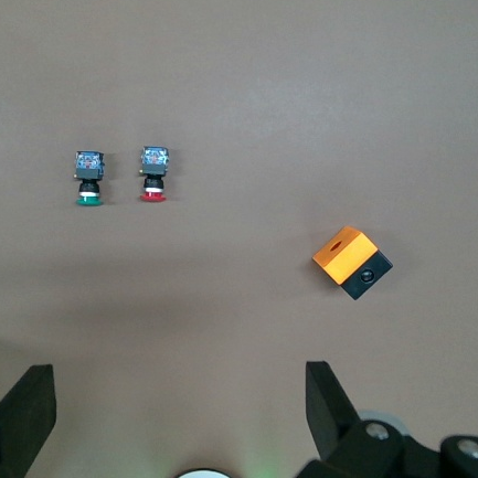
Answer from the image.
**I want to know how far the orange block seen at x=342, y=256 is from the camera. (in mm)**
Approximately 582 mm

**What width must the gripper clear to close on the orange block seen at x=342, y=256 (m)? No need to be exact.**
Approximately 0.07 m

